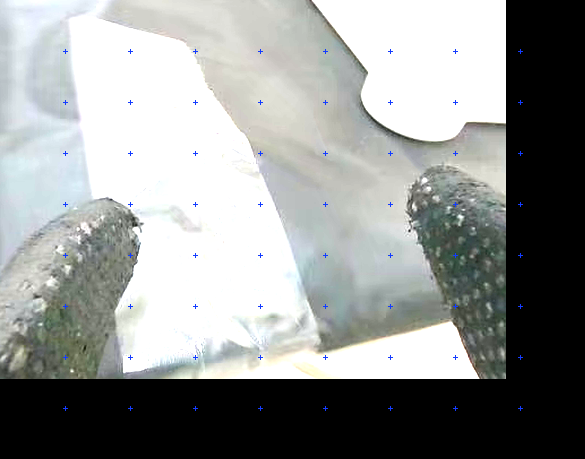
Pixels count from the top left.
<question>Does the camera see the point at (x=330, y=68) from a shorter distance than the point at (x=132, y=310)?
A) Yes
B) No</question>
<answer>B</answer>
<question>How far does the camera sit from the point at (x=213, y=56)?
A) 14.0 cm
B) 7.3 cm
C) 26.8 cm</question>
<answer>C</answer>
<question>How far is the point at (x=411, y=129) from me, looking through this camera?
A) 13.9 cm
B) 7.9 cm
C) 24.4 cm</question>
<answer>C</answer>
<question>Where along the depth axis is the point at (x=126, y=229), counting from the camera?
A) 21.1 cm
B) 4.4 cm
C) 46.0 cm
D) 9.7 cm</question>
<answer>D</answer>
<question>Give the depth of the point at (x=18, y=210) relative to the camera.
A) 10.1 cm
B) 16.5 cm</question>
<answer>B</answer>
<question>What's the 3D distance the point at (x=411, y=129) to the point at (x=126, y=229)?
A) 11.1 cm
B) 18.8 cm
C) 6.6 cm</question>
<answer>B</answer>
